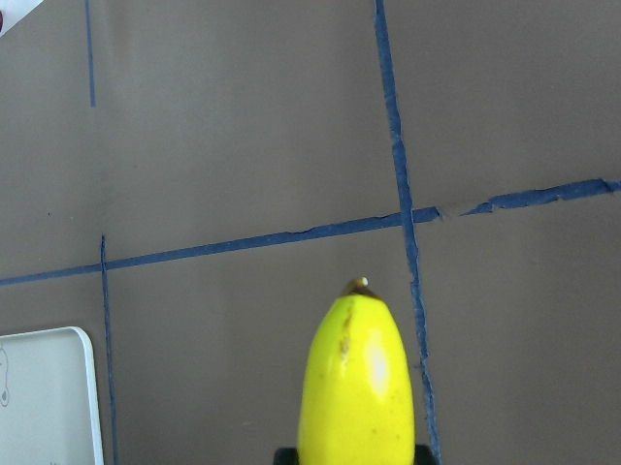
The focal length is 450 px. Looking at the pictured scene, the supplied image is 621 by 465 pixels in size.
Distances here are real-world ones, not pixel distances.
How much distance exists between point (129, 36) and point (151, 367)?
0.391 metres

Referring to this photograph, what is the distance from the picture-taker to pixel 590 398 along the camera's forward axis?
273 millimetres

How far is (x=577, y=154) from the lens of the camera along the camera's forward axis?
27.8 centimetres

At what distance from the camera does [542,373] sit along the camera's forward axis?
287 millimetres

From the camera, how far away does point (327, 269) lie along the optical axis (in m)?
0.377

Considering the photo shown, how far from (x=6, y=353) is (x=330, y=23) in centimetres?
69.7

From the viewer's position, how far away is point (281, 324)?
0.403 meters

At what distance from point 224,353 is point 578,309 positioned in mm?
309

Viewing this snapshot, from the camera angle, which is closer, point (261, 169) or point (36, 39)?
point (261, 169)

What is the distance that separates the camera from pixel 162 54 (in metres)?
0.501

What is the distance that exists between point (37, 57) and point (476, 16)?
25.19 inches

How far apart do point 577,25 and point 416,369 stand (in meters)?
0.254

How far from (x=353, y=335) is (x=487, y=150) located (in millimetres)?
217

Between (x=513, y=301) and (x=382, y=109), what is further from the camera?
(x=382, y=109)

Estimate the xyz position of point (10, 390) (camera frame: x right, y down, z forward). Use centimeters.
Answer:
(-46.8, 24.9, 69.2)

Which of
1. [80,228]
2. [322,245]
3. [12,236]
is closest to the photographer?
[322,245]

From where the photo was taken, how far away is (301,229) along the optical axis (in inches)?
15.47

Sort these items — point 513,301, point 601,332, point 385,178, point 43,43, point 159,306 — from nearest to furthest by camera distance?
point 601,332 < point 513,301 < point 385,178 < point 159,306 < point 43,43

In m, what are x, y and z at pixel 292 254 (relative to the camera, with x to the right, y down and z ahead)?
(-0.017, 0.021, 0.398)

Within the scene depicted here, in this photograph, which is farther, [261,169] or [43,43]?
[43,43]

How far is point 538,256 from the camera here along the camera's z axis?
290 millimetres

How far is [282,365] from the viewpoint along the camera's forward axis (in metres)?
0.402

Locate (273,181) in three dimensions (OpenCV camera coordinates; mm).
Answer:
(-35, -45, 411)
